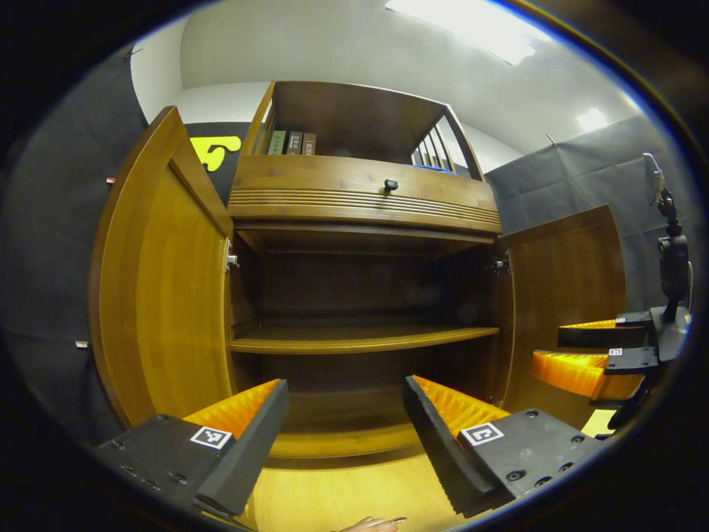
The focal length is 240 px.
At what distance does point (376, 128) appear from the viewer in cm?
78.0

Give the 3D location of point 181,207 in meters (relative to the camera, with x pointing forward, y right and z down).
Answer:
(0.174, -0.163, -0.064)

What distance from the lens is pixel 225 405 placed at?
0.295ft

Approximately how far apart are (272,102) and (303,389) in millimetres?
1069

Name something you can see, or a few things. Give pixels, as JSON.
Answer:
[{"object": "ceiling light", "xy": [466, 26]}]

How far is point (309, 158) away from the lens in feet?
1.362

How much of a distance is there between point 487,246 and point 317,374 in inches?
24.76

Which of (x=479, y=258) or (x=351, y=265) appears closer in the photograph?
(x=479, y=258)

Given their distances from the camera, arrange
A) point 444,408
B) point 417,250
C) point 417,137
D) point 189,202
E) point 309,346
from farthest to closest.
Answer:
1. point 417,137
2. point 417,250
3. point 309,346
4. point 189,202
5. point 444,408

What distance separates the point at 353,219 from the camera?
40.1 centimetres

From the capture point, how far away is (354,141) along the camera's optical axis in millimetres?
859

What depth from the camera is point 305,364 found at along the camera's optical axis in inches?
25.57

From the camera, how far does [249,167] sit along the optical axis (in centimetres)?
38.2

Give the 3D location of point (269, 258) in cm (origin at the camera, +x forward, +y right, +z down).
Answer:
(68.4, -25.6, -2.7)

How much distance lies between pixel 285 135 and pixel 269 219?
0.523 metres

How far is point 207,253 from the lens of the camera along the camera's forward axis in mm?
254

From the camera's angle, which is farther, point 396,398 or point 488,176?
point 488,176

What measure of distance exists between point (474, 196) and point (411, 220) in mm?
198
